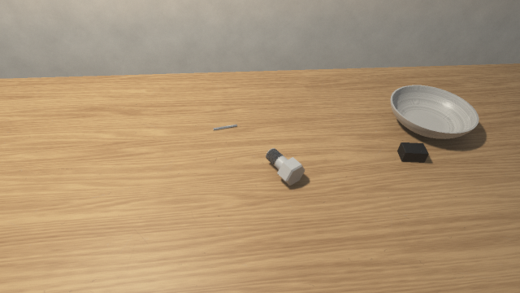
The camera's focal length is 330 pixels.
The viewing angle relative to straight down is 49°.
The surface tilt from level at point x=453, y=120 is 34°.
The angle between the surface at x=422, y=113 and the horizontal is 2°.
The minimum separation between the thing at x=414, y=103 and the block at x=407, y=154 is 19 millimetres.
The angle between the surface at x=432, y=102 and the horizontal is 43°.
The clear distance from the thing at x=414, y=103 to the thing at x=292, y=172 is 196 millimetres.
